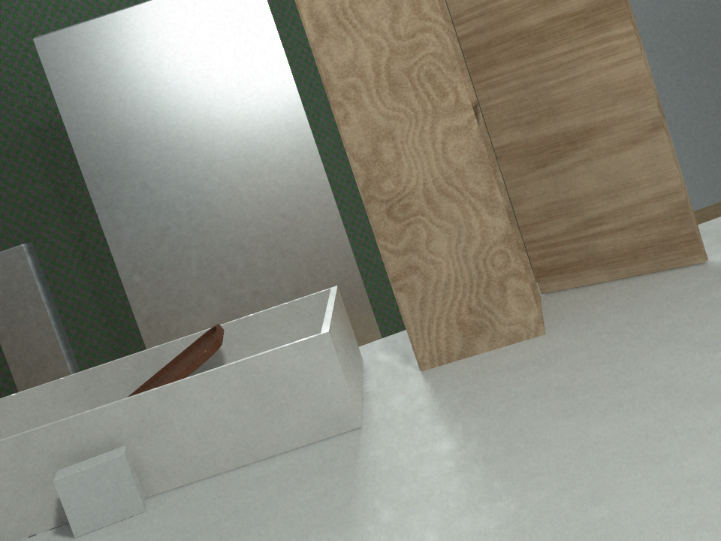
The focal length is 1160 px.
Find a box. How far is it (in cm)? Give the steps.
Position in the image: (100, 491)
Edge pixels: (63, 505), (137, 478)
Span in the image = √((137 − 63)² + (505 − 478)²) = 79 px
Real span ≈ 8.7 cm
Depth = focal length × real span ÷ span in the image = 1160 × 8.7 ÷ 79 = 127.7 cm
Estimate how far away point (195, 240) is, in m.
3.486
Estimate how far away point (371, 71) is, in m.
1.500
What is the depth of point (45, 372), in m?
3.463
